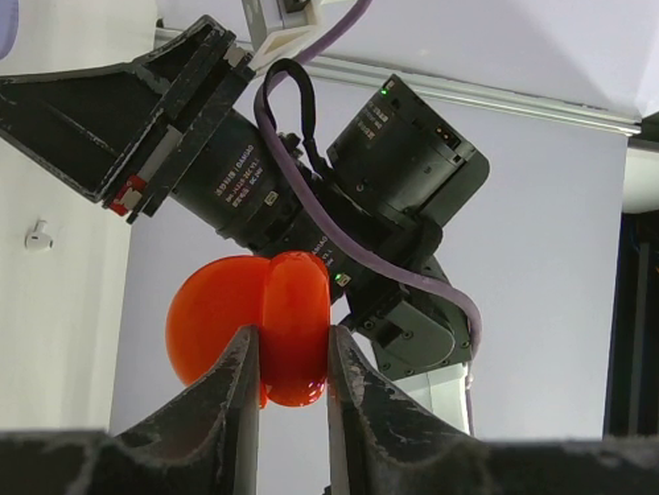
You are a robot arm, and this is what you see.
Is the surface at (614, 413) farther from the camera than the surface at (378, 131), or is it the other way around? the surface at (614, 413)
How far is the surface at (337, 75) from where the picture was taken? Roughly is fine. roughly 0.90 metres
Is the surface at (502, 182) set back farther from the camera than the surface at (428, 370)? yep
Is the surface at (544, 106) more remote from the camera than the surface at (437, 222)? yep
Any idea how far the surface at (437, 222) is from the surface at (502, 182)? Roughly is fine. roughly 0.76 metres
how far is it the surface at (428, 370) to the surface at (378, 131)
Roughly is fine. roughly 0.15 metres
